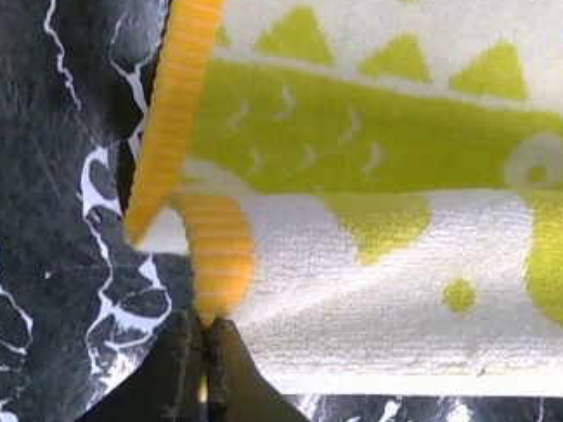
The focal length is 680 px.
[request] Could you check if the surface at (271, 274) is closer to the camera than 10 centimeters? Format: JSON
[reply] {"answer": false}
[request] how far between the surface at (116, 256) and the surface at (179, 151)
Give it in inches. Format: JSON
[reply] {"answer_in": 1.7}
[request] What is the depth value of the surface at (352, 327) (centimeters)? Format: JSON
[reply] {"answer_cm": 16.5}
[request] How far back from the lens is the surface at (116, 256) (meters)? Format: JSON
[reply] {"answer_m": 0.217}
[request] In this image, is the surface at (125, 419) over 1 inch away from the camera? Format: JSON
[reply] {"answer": true}
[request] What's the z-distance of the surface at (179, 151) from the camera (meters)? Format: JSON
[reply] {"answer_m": 0.202}
